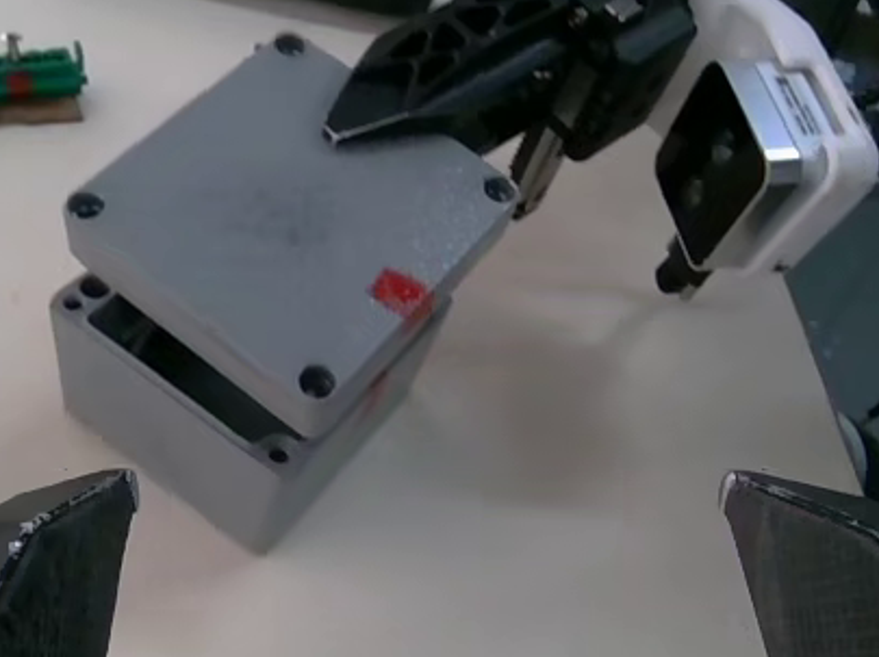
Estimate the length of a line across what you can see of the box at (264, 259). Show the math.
Physical size ≈ 9.5 cm
Edges: (119, 450), (354, 143)
Size in the image = √((354 − 119)² + (450 − 143)²) = 387 px
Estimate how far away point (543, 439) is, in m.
0.256
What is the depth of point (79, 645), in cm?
8.1
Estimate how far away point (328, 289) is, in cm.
17.3
